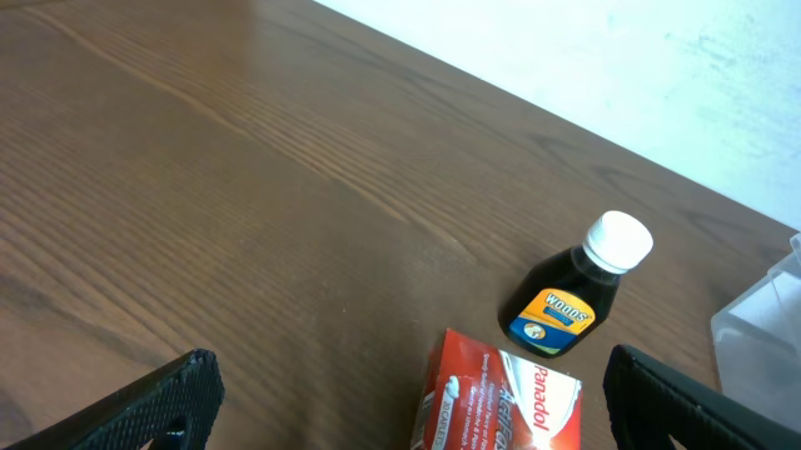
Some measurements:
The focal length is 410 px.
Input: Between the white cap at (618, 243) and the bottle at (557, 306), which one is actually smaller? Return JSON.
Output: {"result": "white cap"}
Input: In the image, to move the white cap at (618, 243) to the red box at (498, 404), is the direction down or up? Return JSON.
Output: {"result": "down"}
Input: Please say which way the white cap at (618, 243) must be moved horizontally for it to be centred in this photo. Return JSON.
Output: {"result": "left"}
